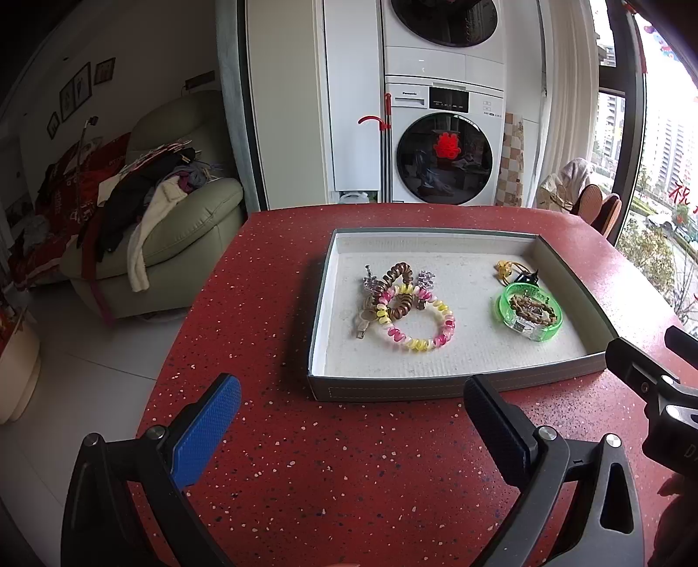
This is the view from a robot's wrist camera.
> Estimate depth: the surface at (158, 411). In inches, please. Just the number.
7.0
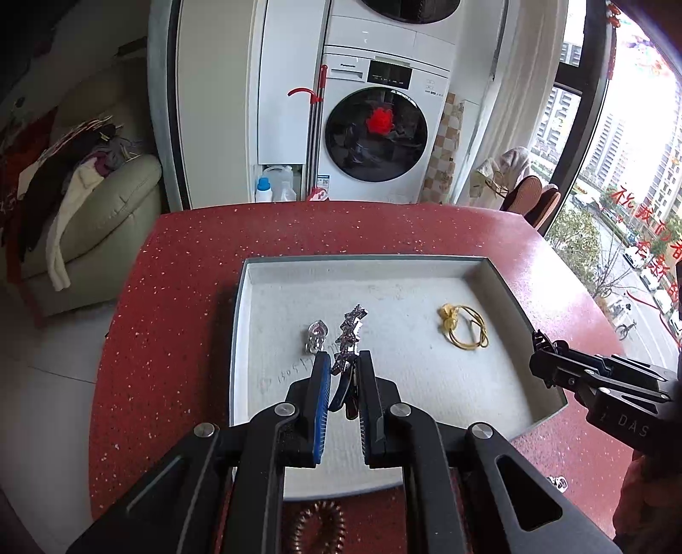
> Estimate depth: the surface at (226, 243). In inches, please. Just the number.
12.4
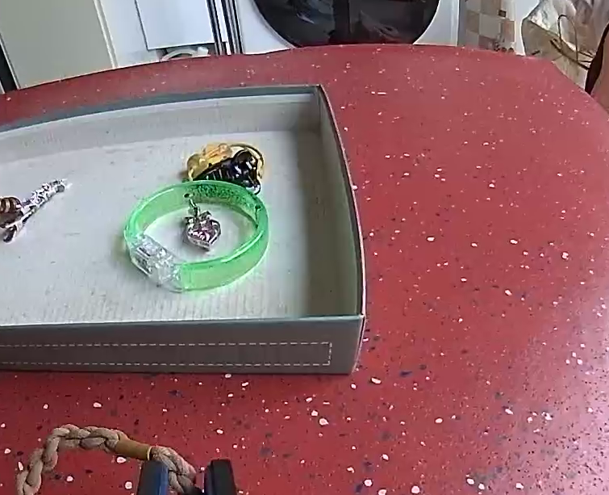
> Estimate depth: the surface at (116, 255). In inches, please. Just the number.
10.0
